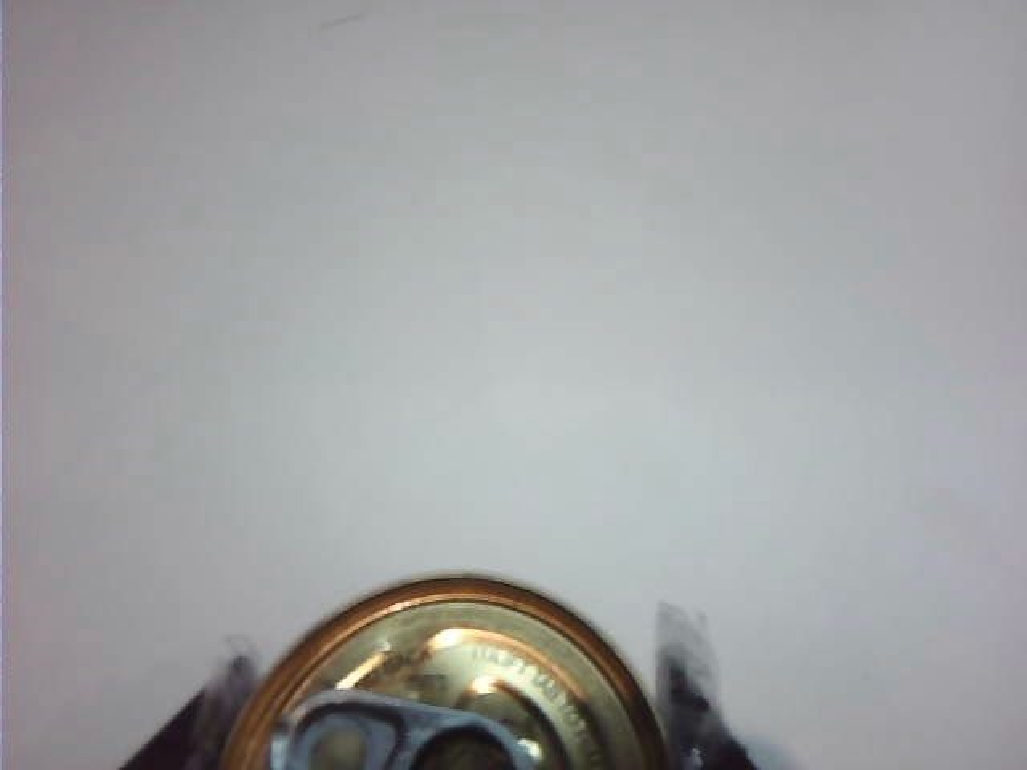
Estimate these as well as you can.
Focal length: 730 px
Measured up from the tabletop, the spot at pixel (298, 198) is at 0.0 inches.
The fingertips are 2.1 inches off the tabletop.
